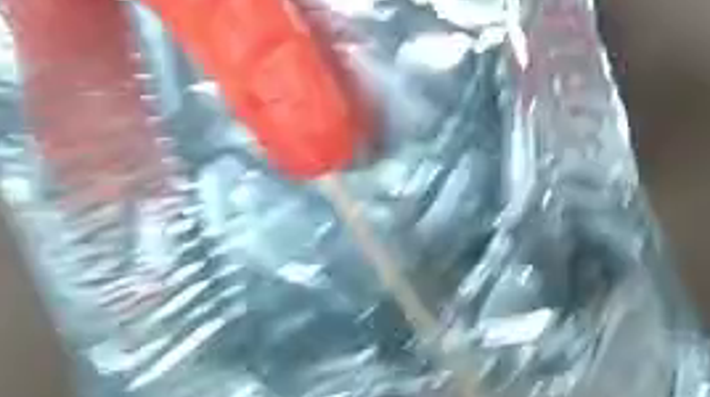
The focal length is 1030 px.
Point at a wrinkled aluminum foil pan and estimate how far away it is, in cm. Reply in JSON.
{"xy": [486, 355], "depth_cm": 27.3}
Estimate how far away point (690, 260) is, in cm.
28.1
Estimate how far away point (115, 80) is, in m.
0.266
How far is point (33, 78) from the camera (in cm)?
25.1
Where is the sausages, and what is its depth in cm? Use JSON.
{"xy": [207, 11], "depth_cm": 25.7}
